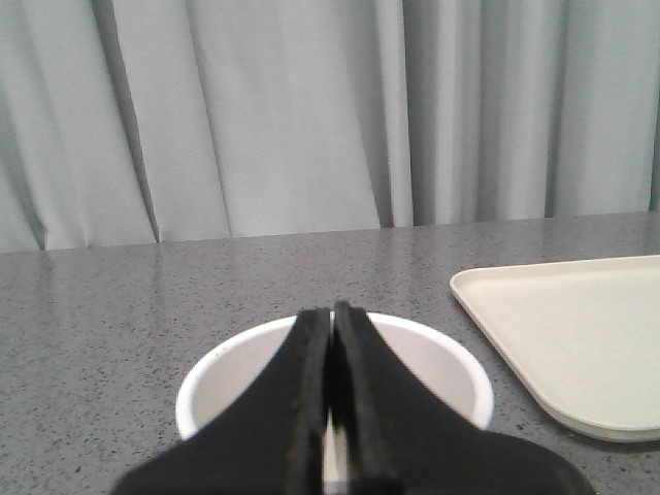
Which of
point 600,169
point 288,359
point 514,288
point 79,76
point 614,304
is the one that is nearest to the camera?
point 288,359

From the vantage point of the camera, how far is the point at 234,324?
0.399m

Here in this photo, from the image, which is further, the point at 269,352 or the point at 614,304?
the point at 614,304

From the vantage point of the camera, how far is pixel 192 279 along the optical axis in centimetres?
49.8

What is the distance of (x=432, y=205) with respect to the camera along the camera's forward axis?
673 mm

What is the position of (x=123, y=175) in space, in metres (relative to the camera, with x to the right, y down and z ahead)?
(-0.247, -0.058, 0.604)

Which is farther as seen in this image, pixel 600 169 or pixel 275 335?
pixel 600 169

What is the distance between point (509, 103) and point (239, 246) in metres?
0.378

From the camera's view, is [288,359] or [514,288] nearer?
[288,359]

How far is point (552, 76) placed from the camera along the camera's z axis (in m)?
0.634

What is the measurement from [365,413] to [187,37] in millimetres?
575

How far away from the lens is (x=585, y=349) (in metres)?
0.331

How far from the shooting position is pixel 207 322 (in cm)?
40.5

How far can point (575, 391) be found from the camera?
0.944 feet

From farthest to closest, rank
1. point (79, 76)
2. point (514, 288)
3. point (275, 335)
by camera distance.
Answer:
point (79, 76) → point (514, 288) → point (275, 335)

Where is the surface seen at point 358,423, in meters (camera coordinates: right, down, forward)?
(0.004, 0.029, 0.073)

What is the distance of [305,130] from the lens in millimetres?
606

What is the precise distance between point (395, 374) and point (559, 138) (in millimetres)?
675

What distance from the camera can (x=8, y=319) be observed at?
1.419 ft

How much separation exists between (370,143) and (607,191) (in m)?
0.318

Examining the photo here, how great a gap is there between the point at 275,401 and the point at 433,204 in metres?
0.615

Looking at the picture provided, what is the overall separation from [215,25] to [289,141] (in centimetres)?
15.8

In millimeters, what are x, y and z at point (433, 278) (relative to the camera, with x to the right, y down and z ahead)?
(95, 50, 469)
